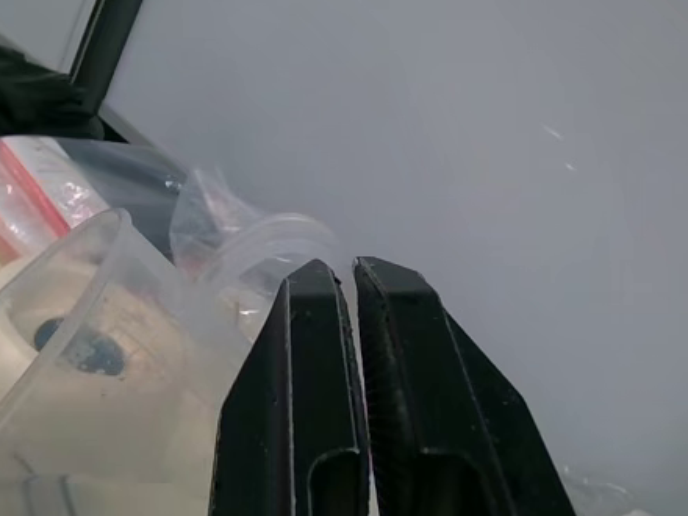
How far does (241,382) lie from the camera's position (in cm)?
6.9

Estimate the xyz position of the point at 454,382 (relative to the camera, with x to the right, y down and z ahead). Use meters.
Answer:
(0.012, 0.013, 0.068)

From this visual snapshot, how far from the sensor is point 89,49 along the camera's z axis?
863 millimetres

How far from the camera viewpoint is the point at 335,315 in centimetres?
7.6

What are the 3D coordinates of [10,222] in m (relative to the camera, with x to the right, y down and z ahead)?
(-0.263, -0.028, 0.461)

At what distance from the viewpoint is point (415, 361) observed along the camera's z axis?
0.069 m

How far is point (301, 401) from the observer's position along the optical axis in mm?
64

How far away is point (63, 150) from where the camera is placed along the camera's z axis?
0.539m

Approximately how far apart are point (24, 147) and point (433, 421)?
532 millimetres

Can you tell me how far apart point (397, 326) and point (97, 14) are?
913mm

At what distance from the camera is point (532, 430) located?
0.067m

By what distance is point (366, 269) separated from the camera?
0.284ft

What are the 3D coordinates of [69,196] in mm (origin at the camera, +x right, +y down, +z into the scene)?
(-231, -52, 498)

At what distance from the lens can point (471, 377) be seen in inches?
2.76
